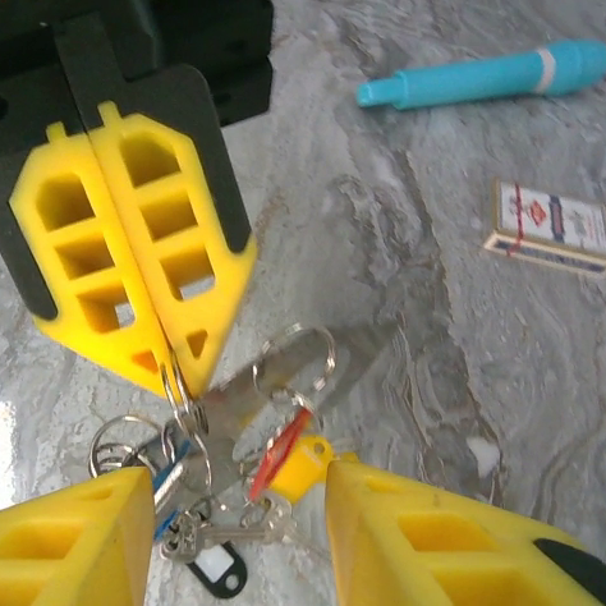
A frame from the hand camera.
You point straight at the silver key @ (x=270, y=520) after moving 0.7 inches right and 5.6 inches down.
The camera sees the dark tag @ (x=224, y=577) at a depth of 9.6 inches.
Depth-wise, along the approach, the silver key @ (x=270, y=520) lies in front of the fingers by 4.5 inches.
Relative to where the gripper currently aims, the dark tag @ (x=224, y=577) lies 0.2 inches left and 6.1 inches down.
